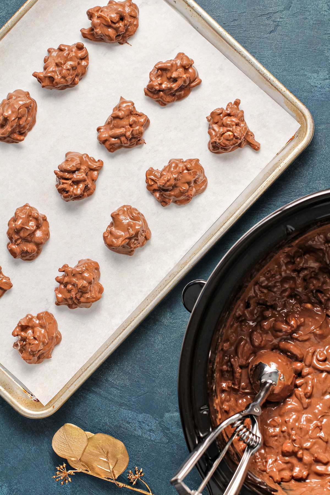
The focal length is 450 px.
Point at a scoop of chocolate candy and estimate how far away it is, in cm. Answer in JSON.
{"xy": [176, 181], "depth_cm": 45.8}
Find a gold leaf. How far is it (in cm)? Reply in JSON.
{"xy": [101, 454], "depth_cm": 46.3}
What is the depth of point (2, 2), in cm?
48.7
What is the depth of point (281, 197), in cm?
46.7
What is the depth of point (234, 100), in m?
0.463
